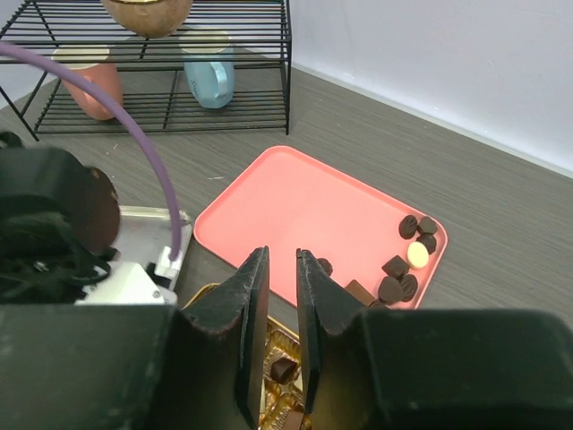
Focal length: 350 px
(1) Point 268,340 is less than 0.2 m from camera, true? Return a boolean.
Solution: False
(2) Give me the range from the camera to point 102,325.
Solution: ~0.033 m.
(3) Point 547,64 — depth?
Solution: ~0.517 m.
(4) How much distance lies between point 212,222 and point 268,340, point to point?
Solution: ~0.190 m.
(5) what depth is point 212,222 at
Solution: ~0.496 m.
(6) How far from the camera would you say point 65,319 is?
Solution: ~0.033 m.
